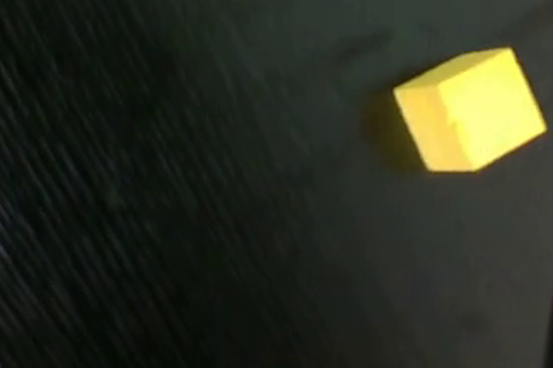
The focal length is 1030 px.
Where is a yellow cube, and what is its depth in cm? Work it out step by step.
Position in the image: (470, 108)
Opposite edges: (413, 139), (527, 85)
Size in pixels = sqrt((527 - 413)^2 + (139 - 85)^2) = 126 px
Physical size: about 4.7 cm
Depth = focal length * physical size / size in pixels = 1030 * 4.7 / 126 = 38.4 cm
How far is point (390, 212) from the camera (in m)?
0.41
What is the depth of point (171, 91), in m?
0.38
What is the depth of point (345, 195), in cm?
40.1
